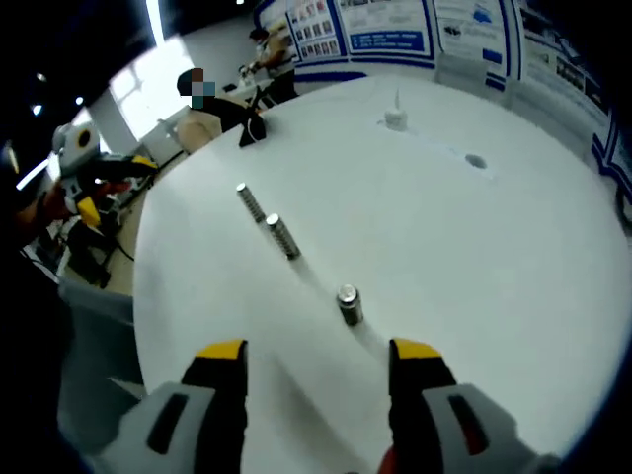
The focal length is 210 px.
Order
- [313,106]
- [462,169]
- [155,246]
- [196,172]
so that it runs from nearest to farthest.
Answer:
[462,169], [155,246], [196,172], [313,106]

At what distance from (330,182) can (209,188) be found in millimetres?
256

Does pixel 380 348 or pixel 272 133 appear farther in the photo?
pixel 272 133

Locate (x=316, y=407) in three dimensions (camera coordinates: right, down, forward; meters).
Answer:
(-0.002, 0.132, 0.130)

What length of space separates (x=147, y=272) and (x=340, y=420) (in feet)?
1.215

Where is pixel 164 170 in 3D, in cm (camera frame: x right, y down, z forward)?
(-302.4, -145.1, 302.9)

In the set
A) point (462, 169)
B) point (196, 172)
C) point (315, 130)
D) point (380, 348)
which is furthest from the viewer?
point (196, 172)

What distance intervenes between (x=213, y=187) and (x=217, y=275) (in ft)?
0.725

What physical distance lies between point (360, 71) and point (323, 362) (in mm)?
2894

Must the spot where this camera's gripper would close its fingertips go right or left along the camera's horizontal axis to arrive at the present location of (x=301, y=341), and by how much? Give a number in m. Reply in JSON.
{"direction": "left", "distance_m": 0.020}

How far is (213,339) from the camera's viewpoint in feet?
0.602

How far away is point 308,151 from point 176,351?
1.235ft

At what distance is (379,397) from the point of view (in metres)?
0.125

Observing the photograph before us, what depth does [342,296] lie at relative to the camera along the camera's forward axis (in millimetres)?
126

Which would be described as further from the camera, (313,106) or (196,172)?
(313,106)

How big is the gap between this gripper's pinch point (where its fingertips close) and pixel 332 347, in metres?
0.043

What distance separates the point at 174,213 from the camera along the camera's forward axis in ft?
1.173

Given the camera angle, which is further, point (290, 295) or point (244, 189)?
point (244, 189)

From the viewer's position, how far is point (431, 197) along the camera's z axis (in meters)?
0.229

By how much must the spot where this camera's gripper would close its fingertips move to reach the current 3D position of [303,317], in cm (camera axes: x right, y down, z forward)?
(-1.8, 0.5, 5.5)

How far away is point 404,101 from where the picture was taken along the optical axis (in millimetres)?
451

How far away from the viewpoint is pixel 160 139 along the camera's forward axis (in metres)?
2.780

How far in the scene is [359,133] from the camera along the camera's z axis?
35.8 cm

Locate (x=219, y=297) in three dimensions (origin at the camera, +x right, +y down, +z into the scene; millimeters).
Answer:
(-114, 61, 212)

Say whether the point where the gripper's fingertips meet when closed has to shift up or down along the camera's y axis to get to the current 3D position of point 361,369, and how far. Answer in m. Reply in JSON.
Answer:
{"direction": "down", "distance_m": 0.039}

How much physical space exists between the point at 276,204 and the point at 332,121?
11.08 inches

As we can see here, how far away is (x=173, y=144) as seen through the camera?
3029mm
